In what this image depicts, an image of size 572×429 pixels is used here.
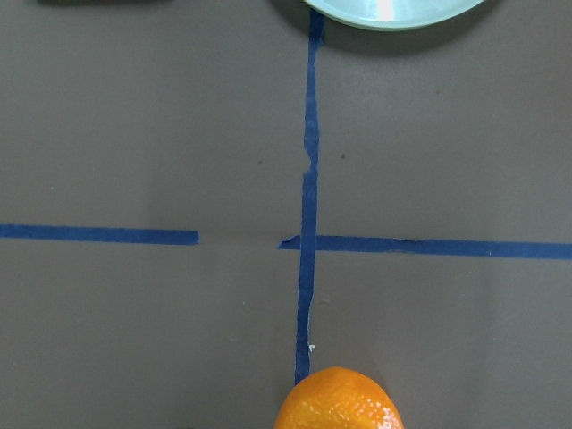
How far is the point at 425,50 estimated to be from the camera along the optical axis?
273 mm

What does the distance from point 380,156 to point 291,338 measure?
0.430 ft

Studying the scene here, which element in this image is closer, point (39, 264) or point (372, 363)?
point (372, 363)

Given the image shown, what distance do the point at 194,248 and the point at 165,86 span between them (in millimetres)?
114

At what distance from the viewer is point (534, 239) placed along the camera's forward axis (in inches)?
10.20

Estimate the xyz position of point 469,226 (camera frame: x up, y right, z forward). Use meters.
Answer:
(-0.009, 0.116, 0.263)

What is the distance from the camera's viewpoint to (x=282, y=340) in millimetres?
266

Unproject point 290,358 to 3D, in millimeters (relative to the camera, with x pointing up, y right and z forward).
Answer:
(-94, 2, 265)

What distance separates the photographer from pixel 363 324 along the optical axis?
0.26 m

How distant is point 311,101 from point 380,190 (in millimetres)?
75

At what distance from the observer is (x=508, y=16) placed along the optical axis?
0.27 metres

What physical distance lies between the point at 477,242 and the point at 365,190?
7.8 cm

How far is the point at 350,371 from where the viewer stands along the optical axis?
242 millimetres

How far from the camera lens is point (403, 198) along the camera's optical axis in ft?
0.88

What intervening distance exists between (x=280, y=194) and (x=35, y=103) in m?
0.19

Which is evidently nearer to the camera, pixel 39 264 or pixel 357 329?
pixel 357 329

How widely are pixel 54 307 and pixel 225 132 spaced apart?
6.56 inches

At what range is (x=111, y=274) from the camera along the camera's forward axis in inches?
10.99

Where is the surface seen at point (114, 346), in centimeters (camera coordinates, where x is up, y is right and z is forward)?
(-8.9, -11.5, 27.5)

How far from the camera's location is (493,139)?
0.872 ft
